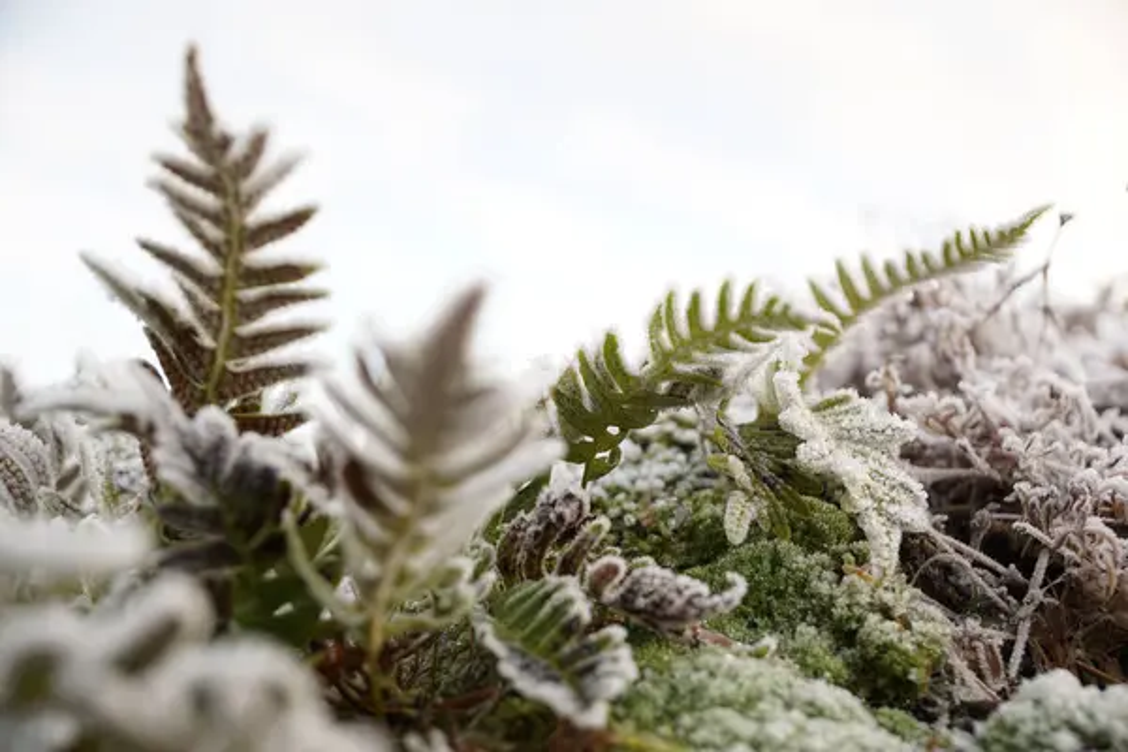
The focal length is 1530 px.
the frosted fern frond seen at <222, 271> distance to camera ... 478 mm
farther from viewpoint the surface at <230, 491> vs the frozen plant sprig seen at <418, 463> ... The surface at <230, 491>
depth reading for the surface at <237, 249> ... 473 mm
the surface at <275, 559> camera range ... 455 mm
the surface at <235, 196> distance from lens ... 463 mm
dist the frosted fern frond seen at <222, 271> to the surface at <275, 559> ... 92 mm
